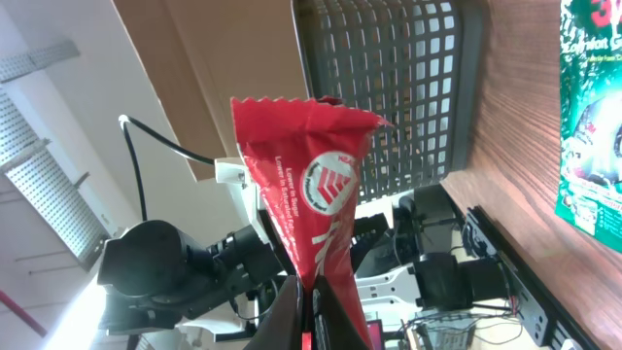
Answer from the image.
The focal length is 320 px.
Could you estimate how far the spot at pixel (x=430, y=210) is from the camera (cm)? A rough figure will do. Don't use digits.
two hundred fifty-nine centimetres
What's the range from the camera to the spot at pixel (x=44, y=82) (cm)? A rough figure will do. Don't use digits.
two hundred forty-five centimetres
How far into the scene is the spot at pixel (x=16, y=56), counting from the camera (cm)? A rough figure will do. Don't use digits.
two hundred thirty-three centimetres
What is the distance between the camera and the spot at pixel (x=507, y=94) (cm)? A rough figure will do. Don't use digits.
forty-four centimetres
Determine whether the spot at pixel (x=104, y=21) is located at a distance greater than 300 centimetres from the camera. True or false?
false
